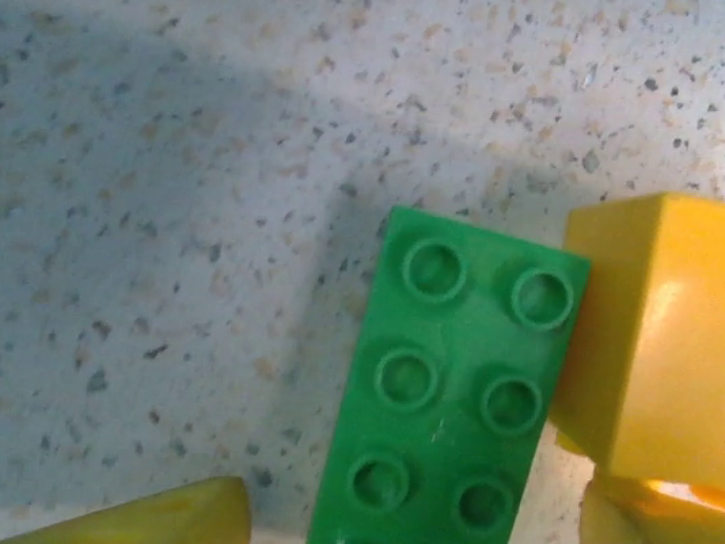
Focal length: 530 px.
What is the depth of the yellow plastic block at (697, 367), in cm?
7.3
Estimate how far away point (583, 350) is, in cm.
8.4
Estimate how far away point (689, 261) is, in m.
0.070
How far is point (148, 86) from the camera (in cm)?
8.9
